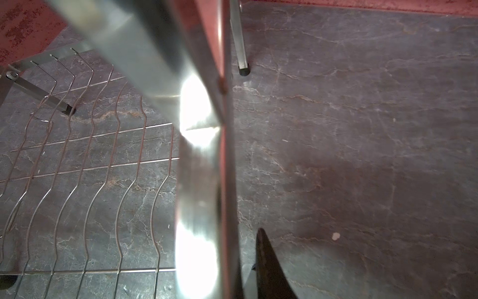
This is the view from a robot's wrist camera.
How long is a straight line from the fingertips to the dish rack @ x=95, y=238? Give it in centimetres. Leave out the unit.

20.8

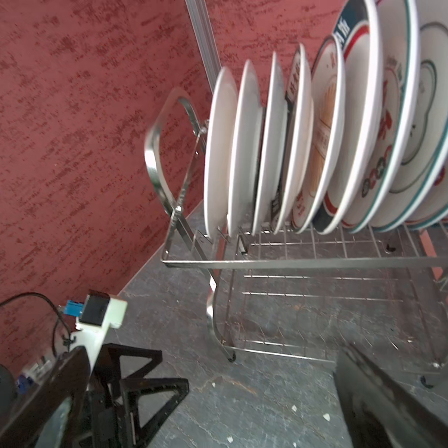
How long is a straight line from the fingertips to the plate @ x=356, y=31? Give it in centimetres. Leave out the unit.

27.9

